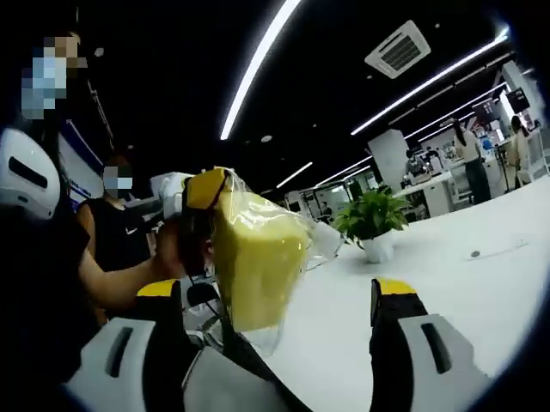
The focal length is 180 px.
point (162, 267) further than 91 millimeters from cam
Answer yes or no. yes
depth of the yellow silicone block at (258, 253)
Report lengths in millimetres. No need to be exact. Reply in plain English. Around 85 millimeters.
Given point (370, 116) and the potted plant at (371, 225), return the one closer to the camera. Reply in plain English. The closer one is the potted plant at (371, 225).
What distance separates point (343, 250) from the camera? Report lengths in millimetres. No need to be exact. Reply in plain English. The depth is 1128 millimeters.
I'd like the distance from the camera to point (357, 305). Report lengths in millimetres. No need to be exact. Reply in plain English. Around 459 millimeters.
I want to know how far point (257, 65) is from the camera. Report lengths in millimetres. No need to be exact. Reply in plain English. Estimated at 1413 millimeters.
